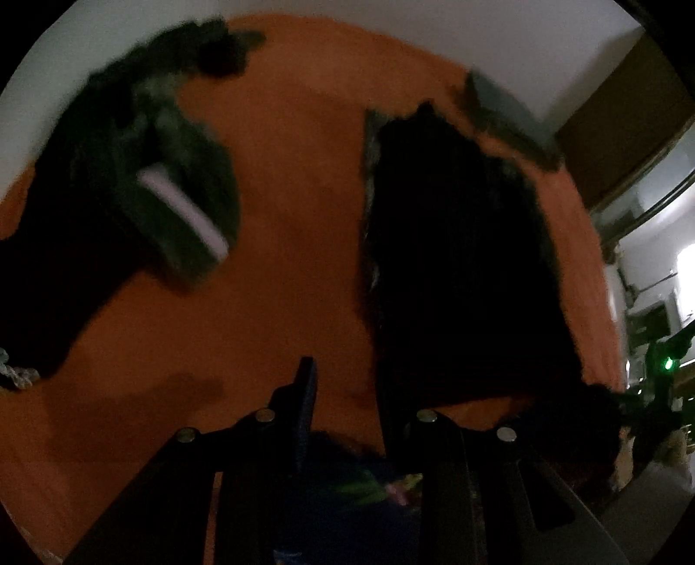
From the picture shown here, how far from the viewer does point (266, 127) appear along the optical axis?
13.20 inches

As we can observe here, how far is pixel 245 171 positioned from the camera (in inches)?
11.64

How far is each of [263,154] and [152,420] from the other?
34.0cm

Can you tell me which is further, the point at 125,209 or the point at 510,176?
the point at 510,176

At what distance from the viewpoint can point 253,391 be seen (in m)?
0.22

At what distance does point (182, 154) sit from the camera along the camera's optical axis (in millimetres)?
211

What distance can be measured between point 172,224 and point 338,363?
0.671 ft

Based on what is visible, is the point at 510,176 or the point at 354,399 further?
the point at 510,176

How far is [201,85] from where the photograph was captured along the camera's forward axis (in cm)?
33.5

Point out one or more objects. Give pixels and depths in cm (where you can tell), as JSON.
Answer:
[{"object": "orange blanket", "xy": [282, 195], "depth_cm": 30.2}, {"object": "black garment", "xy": [460, 260]}]

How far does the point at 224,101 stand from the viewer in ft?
1.09

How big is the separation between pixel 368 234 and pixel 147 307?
0.858 feet

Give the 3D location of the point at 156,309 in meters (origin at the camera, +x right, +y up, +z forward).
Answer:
(-0.182, -0.016, 0.215)

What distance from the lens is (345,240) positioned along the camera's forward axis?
308 mm

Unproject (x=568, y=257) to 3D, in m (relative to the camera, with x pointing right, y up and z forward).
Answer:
(0.565, 0.088, 0.488)

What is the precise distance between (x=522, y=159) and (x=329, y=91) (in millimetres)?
575

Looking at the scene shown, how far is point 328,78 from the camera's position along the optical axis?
17.12 inches

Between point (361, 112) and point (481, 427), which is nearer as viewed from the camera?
point (481, 427)
